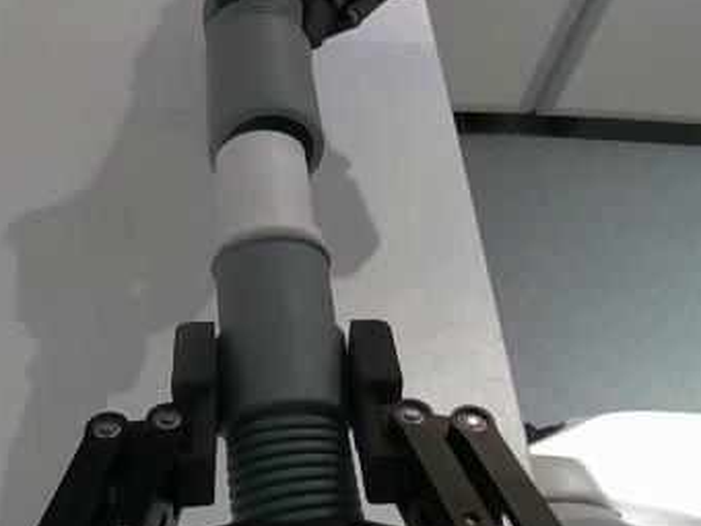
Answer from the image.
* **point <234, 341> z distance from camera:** 170 millimetres
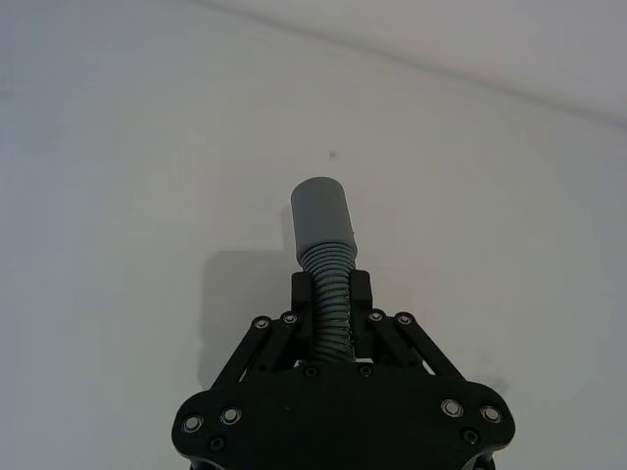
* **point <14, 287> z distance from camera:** 178 millimetres
